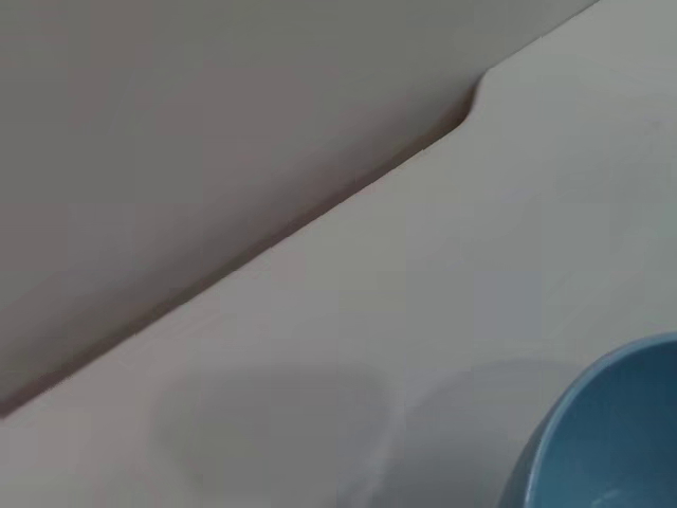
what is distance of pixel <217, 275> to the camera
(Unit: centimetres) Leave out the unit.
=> 37.2
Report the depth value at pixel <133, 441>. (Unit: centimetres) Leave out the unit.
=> 28.9
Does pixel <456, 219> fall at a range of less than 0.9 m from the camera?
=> yes
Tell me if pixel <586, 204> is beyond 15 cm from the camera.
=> yes
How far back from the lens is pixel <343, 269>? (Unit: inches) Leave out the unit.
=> 13.4
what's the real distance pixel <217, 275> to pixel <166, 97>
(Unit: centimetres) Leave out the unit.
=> 13.3
